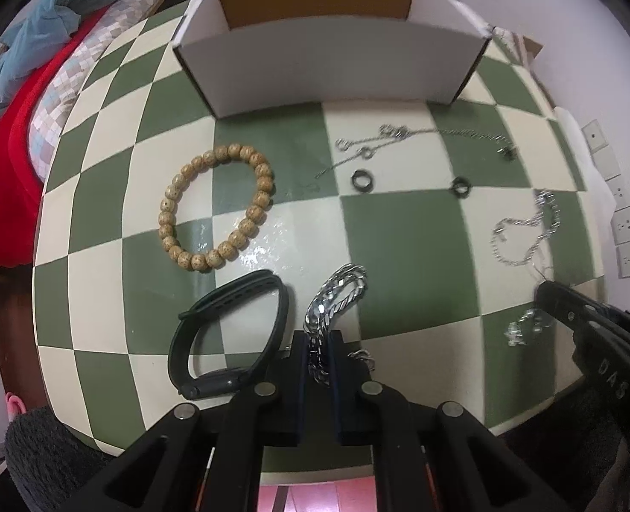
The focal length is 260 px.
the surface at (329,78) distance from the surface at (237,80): 5.7 cm.
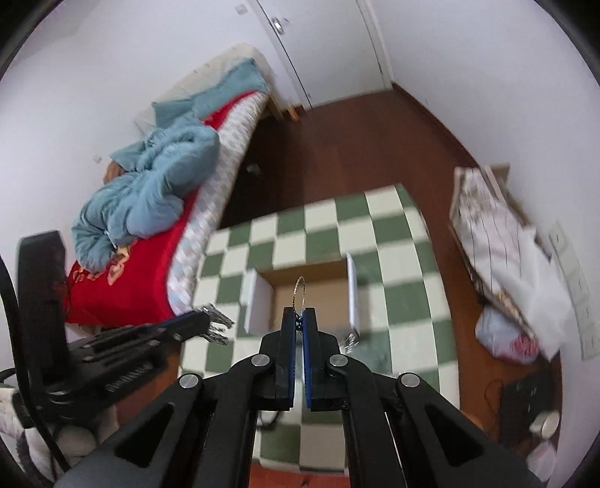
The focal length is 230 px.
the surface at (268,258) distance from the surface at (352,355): 28.8 cm.
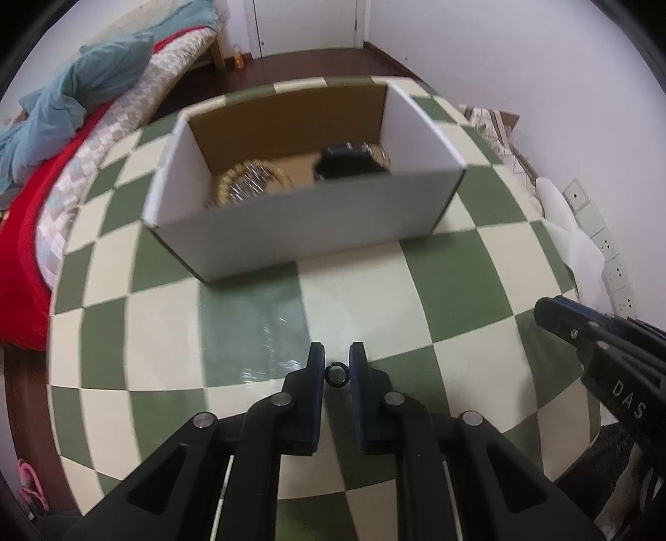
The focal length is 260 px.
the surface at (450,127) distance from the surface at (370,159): 17.3 cm.
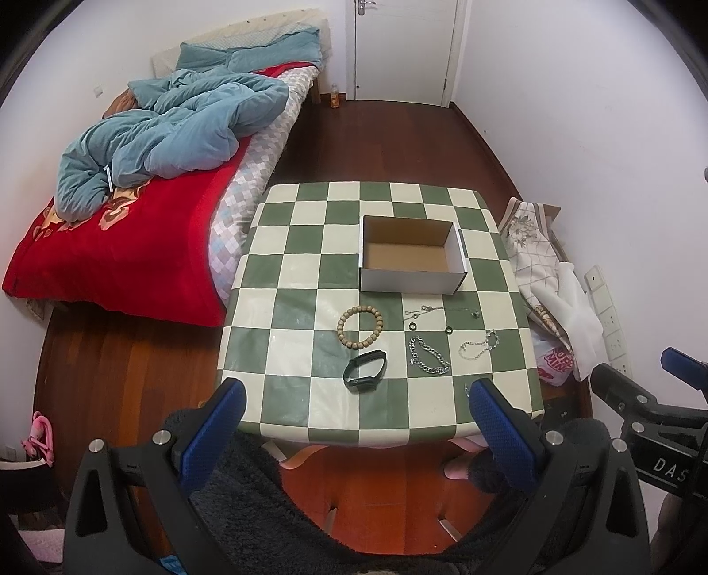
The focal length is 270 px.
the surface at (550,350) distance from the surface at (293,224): 85.7 cm.
